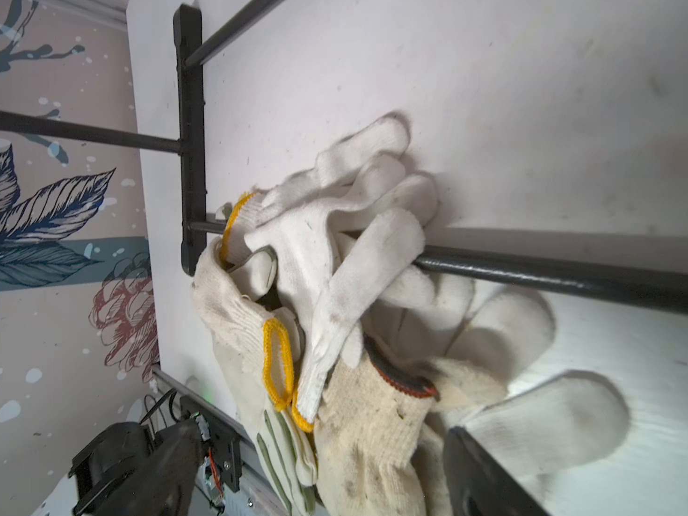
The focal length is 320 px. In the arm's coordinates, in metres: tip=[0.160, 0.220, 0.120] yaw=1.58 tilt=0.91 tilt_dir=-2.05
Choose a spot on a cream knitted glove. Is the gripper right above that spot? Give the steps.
Cream knitted glove: pixel (373, 450)
Spot straight below the gripper: (452, 366)
Error right in the picture ≈ -0.034 m
Error up in the picture ≈ -0.051 m
Picture right, in the arm's axes = (cos(yaw), sin(yaw)) = (cos(1.58), sin(1.58)) = (-0.009, 1.000)
Picture up, in the arm's axes = (-sin(yaw), cos(yaw)) = (-1.000, -0.009)
Move = error right * picture right + error up * picture up = -0.034 * (-0.009, 1.000) + (-0.051) * (-1.000, -0.009) = (0.051, -0.034) m
New position = tip + move = (0.160, 0.220) + (0.051, -0.034) = (0.211, 0.186) m
Distance to move = sqrt(0.051^2 + (-0.034)^2) = 0.061 m
Lined up (within 0.02 m)? 0.061 >= 0.02, so no
